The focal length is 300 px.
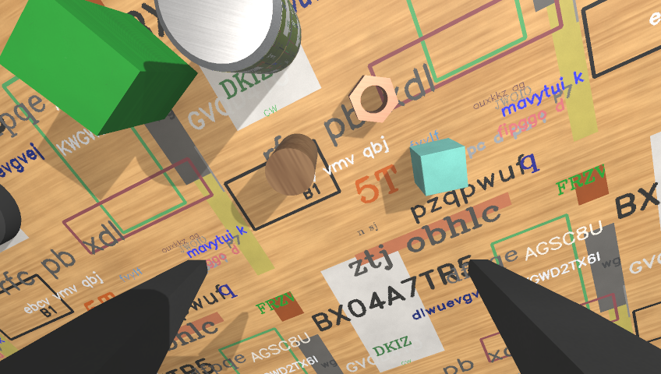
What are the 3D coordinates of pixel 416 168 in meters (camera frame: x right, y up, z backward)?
(0.084, 0.018, -0.290)

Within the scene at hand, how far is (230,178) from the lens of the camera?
31.2cm

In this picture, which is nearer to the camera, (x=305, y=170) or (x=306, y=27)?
(x=305, y=170)

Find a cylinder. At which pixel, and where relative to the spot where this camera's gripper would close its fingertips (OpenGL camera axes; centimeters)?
(292,165), offset (-3.3, 4.9, -11.9)

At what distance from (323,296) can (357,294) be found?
4.1 cm

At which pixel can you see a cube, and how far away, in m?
[439, 166], 0.267 m

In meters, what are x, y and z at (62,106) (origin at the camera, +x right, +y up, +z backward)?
(-0.179, 0.054, -0.199)

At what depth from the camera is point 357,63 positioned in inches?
10.77

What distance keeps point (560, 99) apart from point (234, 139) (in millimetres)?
319

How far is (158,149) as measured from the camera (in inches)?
11.85

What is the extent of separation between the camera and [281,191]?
247 mm

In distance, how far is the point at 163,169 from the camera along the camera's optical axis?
30.8 cm

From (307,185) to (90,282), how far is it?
0.312m

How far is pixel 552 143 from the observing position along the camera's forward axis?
300 mm

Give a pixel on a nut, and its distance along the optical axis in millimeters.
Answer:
[387, 102], 267 millimeters

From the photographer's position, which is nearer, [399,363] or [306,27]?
[306,27]

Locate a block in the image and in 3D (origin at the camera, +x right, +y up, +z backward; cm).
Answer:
(96,64), at (-14.9, 7.8, -19.0)

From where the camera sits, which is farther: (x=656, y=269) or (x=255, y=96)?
(x=656, y=269)

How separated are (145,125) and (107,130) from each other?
0.282 feet

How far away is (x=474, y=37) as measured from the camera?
10.49 inches

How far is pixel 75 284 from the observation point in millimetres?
357

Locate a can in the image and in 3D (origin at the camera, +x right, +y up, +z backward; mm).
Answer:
(233, 33), at (-51, 80, -156)
